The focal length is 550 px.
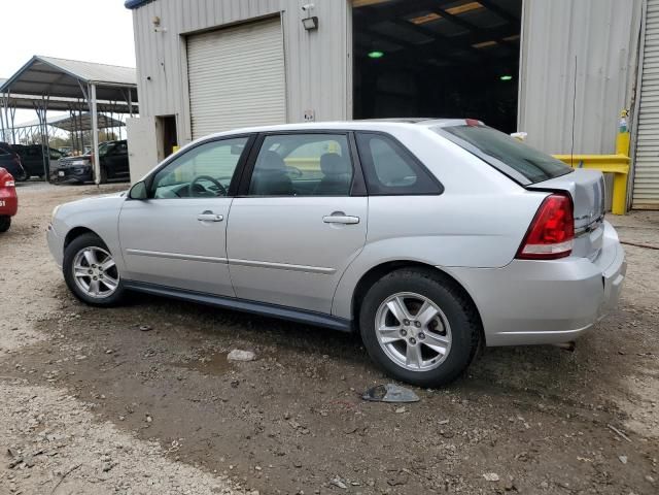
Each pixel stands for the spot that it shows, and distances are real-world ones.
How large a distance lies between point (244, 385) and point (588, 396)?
201cm

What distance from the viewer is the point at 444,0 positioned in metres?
12.4

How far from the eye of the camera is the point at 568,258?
112 inches

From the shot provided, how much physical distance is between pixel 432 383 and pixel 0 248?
695cm

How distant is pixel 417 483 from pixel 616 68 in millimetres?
8546

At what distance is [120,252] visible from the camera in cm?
454

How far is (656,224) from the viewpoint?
8.02 m

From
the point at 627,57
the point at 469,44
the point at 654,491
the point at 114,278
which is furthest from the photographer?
the point at 469,44

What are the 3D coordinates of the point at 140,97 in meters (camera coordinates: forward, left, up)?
(15.20, 5.23, 4.15)

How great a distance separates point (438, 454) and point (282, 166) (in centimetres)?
213

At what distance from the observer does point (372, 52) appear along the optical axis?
685 inches

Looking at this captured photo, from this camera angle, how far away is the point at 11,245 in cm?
784

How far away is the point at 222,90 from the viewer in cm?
1370

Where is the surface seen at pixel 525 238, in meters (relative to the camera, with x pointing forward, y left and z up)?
(2.80, -1.00, 0.04)

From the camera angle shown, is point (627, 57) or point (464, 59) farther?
point (464, 59)

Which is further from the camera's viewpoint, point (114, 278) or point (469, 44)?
point (469, 44)

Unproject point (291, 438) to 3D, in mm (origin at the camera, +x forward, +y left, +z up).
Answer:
(2764, 189, -962)

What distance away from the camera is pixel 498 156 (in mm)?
3266

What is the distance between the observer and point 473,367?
353 cm

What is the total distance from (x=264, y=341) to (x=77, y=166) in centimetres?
1768

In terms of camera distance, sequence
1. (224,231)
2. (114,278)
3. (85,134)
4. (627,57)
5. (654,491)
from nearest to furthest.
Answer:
(654,491) → (224,231) → (114,278) → (627,57) → (85,134)

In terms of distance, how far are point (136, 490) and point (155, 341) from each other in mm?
1797

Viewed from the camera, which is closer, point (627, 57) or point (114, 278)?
point (114, 278)
